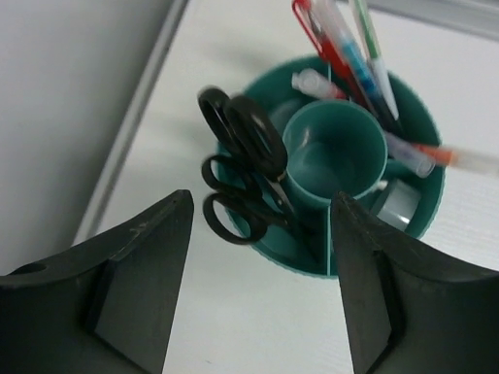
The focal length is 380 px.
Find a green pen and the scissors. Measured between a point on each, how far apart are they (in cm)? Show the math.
Green pen: pixel (363, 22), depth ≈ 23.5 cm
Scissors: pixel (238, 121), depth ≈ 20.0 cm
Gap in the image plane ≈ 9.9 cm
Depth gap = 23.5 - 20.0 = 3.5 cm
Distance = √(gap in the image plane² + depth gap²) = √(9.9² + 3.5²) = 10.5 cm
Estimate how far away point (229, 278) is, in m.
0.320
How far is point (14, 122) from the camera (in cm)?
32.1
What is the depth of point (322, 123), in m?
0.261
